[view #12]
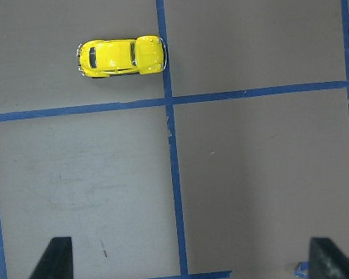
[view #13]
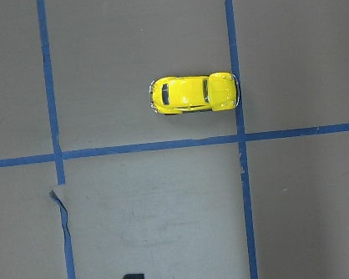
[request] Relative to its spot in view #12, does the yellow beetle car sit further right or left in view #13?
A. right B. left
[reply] A
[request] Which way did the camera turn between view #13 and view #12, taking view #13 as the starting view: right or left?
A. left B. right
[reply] B
